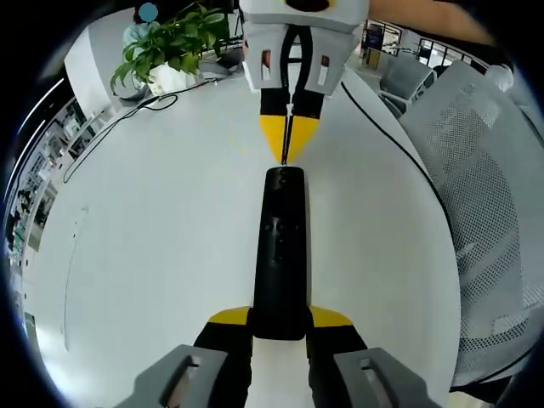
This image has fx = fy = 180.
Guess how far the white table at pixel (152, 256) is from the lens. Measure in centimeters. It's 15.0 centimeters away.
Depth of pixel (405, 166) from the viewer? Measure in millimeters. Roughly 196 millimeters from the viewpoint.
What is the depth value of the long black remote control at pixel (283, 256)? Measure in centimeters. Looks like 13.3 centimeters.
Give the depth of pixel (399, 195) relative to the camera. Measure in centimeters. I'd estimate 17.3 centimeters.
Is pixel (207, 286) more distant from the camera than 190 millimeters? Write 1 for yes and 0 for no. 0
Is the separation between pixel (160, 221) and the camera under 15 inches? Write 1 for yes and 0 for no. 1
